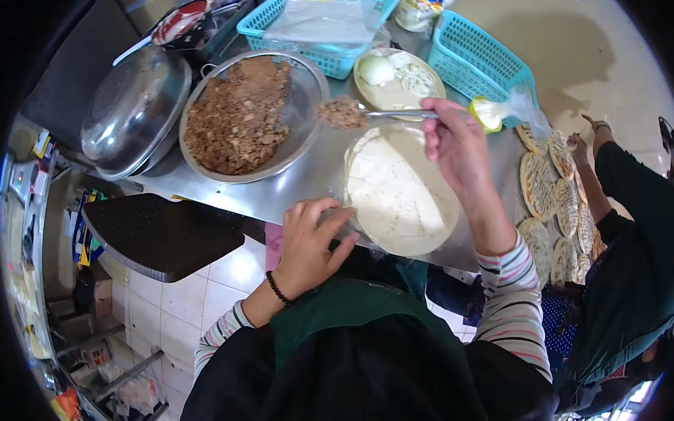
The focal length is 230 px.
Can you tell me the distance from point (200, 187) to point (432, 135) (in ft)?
1.207

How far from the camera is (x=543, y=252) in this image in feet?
1.349

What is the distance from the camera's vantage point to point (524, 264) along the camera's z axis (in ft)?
0.752

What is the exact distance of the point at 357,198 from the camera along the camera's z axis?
0.311 meters

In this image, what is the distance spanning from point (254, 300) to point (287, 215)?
5.14 inches

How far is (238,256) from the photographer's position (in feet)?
3.267

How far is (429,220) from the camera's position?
0.318 metres

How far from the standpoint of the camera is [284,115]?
311 mm

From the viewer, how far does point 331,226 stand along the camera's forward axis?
0.891ft

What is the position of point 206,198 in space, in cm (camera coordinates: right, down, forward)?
(-22.6, -2.4, 34.6)

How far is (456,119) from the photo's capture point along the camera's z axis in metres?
0.206

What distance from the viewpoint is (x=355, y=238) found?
29.6 cm

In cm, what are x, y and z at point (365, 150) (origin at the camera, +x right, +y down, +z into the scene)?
(4.0, -8.8, 32.1)

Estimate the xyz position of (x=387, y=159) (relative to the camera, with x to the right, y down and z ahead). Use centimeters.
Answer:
(7.3, -7.5, 32.2)

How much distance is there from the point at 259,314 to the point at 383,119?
35.0cm
